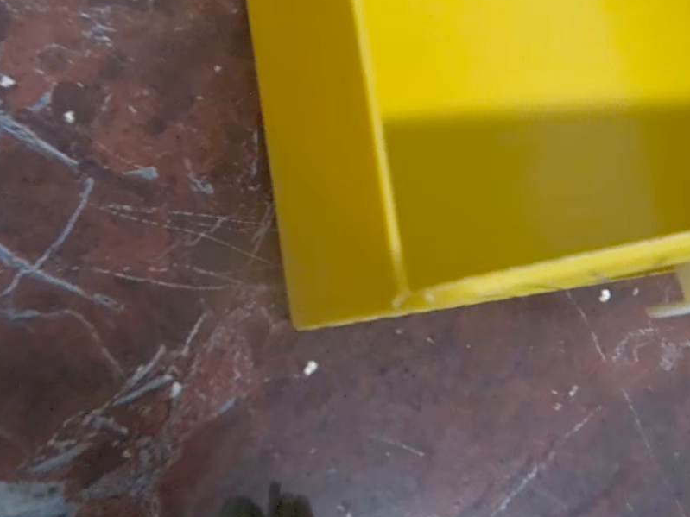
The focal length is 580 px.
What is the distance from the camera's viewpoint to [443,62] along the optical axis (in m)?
0.158

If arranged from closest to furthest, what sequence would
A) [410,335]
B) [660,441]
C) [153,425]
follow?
1. [153,425]
2. [410,335]
3. [660,441]

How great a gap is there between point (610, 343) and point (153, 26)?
5.55 inches

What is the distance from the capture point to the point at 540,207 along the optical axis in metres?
0.163

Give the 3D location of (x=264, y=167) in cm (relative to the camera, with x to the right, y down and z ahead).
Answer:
(-2.0, -2.1, 13.9)

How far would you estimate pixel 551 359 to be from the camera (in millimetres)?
159

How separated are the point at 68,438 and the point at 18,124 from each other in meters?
0.064

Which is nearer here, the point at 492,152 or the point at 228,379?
the point at 228,379

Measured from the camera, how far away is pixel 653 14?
189 mm

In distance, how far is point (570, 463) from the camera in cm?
15.7

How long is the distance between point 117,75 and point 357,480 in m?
0.103

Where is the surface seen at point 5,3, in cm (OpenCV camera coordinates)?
(-7.9, -5.6, 12.1)

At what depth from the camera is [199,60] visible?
137 mm

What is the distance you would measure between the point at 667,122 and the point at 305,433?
0.450 feet

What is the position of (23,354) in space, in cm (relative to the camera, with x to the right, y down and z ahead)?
(-6.6, 1.8, 11.4)

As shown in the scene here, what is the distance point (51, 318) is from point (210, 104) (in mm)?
59

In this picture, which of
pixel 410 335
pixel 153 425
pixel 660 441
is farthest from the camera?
pixel 660 441

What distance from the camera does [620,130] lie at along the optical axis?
177 mm

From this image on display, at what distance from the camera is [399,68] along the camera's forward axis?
0.153m

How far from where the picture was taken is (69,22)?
0.414 feet

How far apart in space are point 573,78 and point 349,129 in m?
0.110

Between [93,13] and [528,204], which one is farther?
[528,204]

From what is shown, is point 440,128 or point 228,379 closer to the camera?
point 228,379
